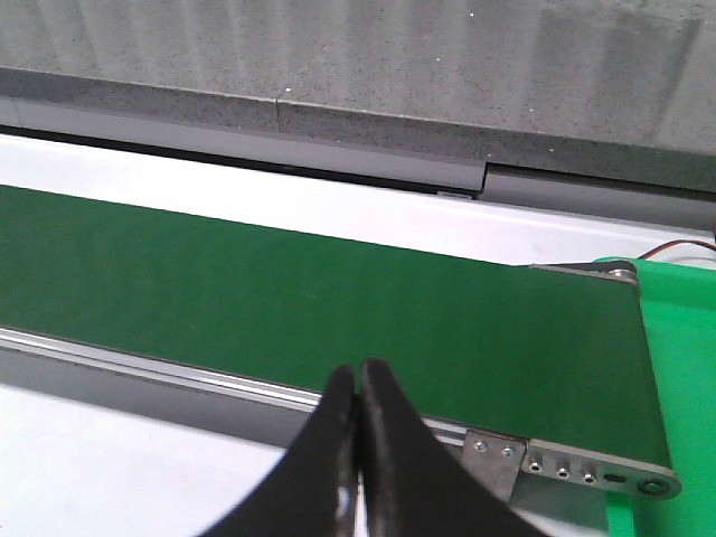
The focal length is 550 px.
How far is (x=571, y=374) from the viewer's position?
348mm

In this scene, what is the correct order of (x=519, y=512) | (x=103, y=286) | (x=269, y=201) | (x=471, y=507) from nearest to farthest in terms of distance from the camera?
(x=471, y=507) < (x=519, y=512) < (x=103, y=286) < (x=269, y=201)

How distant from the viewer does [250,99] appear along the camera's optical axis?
0.591 meters

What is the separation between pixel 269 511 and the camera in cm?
6.5

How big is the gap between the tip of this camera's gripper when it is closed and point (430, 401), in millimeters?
228

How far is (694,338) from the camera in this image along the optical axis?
1.515 ft

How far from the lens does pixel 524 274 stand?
41.8 cm

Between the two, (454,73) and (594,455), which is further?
(454,73)

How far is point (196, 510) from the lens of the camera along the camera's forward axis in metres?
0.358

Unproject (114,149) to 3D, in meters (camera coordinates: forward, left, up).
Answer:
(0.699, 0.302, 0.134)

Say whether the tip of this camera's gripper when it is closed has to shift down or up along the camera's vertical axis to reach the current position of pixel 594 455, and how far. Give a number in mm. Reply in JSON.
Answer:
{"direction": "down", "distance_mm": 78}

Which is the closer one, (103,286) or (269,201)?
(103,286)

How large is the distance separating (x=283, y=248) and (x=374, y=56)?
0.354m

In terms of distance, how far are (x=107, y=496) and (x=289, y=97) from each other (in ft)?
1.342

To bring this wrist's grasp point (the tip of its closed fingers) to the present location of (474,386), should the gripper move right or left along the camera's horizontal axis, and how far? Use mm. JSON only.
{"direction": "right", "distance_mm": 71}

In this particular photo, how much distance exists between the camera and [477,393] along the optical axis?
0.338m

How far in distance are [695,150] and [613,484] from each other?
13.82 inches

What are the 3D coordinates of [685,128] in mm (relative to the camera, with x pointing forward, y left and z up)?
(549, -327, 126)

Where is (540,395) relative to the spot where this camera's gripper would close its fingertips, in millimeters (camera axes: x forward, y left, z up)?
(220, -110, -53)

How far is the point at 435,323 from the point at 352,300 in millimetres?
61

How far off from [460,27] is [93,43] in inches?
19.24

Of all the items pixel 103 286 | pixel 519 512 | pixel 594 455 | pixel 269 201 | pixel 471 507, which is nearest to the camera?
pixel 471 507

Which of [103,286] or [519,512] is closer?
[519,512]

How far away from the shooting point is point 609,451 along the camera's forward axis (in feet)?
1.010

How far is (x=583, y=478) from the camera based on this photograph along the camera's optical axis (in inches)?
12.17

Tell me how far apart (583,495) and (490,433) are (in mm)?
87

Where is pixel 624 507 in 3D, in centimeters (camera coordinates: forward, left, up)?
(32.2, -15.7, -14.6)
